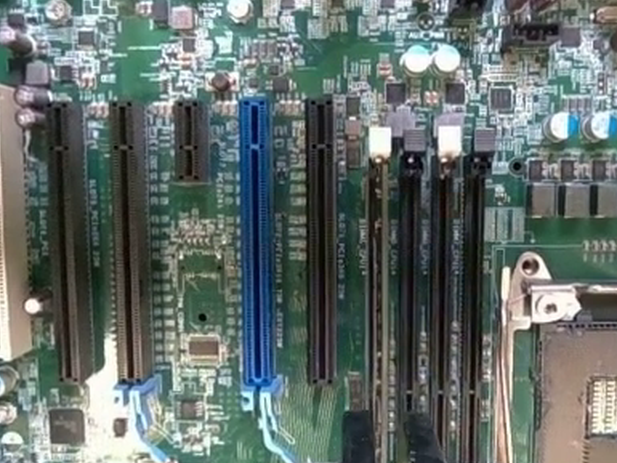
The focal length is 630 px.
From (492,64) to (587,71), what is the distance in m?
0.03

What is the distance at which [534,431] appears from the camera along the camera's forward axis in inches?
8.02

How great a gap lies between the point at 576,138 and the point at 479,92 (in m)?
0.03

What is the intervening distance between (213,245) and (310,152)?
44 millimetres

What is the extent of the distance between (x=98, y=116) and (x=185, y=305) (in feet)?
0.22

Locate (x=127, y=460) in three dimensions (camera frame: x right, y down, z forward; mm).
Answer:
(-61, 78, 213)

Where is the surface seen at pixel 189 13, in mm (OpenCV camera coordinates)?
(-37, -69, 202)

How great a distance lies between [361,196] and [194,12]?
0.258 ft

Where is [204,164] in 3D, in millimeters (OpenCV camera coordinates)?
(-33, -21, 201)

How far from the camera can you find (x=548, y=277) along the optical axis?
7.93 inches

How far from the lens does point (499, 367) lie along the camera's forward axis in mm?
202

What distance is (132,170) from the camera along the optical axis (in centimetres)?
19.6

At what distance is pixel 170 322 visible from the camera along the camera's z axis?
0.21 m

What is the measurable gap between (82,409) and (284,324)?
0.243 ft

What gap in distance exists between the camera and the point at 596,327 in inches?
7.85

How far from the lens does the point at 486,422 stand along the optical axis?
205 mm

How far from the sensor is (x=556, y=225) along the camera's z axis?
0.656 ft

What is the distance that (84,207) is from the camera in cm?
20.6
